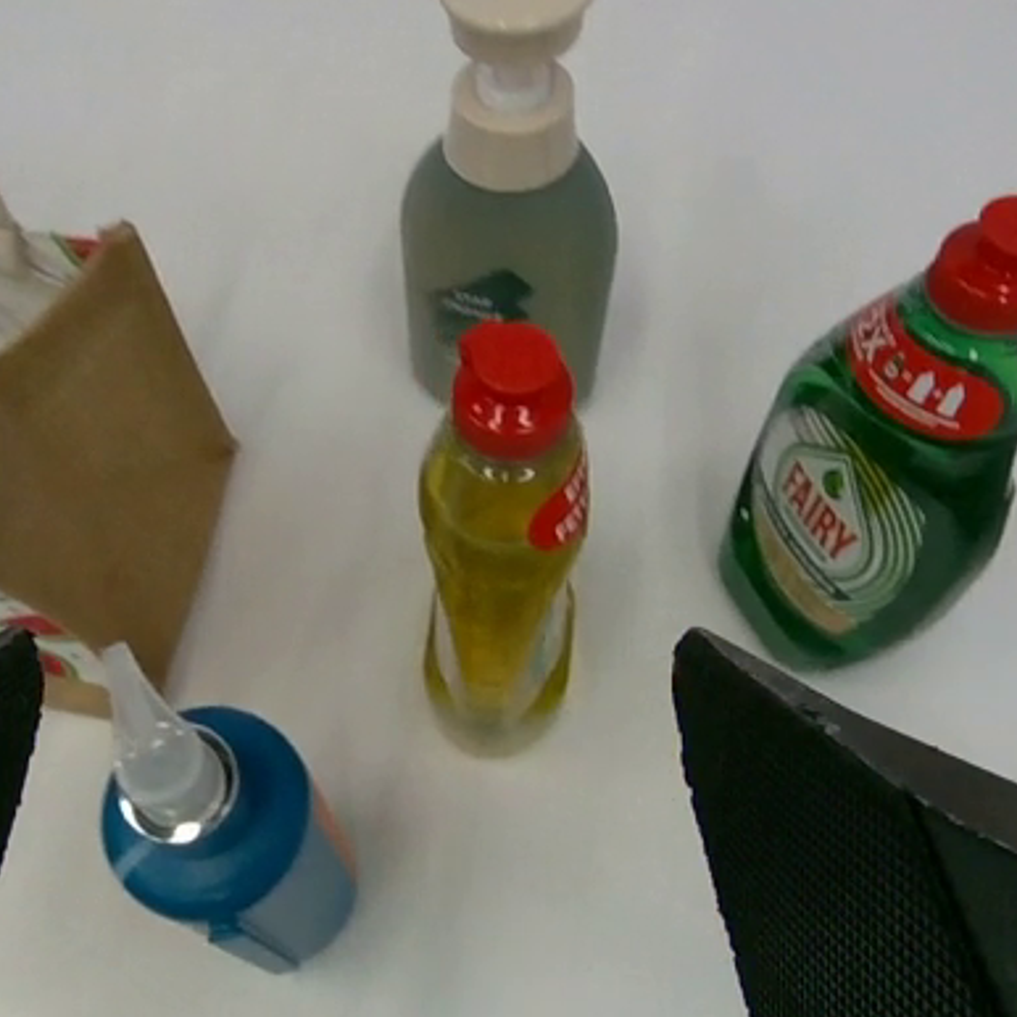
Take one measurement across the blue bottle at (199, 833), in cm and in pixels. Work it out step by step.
Actual span ≈ 5.3 cm
Opposite edges: (156, 913), (261, 721)
Apparent span = sqrt((261 - 156)^2 + (913 - 721)^2) = 219 px
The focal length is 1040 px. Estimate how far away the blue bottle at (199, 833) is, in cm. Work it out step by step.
Depth = focal length * actual span / apparent span = 1040 * 5.3 / 219 = 25.2 cm
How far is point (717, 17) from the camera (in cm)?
60.4
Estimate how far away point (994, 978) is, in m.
0.072
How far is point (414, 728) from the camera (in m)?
0.412
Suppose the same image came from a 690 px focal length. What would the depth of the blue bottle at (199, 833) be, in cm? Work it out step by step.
Depth = focal length * actual span / apparent span = 690 * 5.3 / 219 = 16.7 cm
